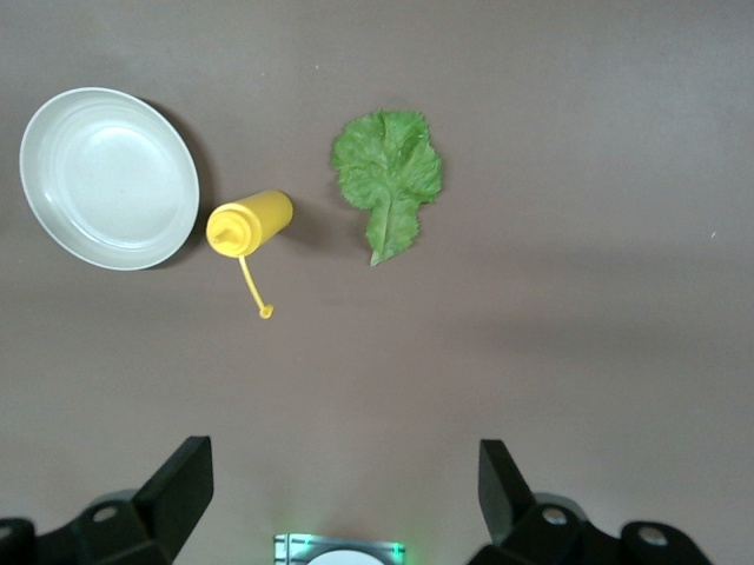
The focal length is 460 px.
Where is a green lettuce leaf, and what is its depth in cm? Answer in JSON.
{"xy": [385, 161], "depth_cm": 50.0}
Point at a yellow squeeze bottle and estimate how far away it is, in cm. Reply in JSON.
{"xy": [242, 224], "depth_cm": 39.9}
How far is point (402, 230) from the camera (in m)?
0.523
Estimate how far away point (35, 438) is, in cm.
67.4
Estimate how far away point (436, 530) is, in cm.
66.8
